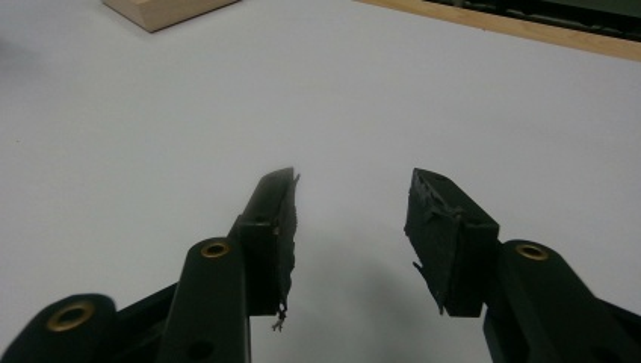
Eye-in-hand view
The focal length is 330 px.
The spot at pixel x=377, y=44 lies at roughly 31 cm from the camera.
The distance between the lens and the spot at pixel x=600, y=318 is 5 cm.
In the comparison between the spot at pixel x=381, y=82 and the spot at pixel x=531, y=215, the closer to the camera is the spot at pixel x=531, y=215.
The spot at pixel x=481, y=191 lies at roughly 19 cm from the camera.
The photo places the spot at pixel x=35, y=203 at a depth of 19 cm.
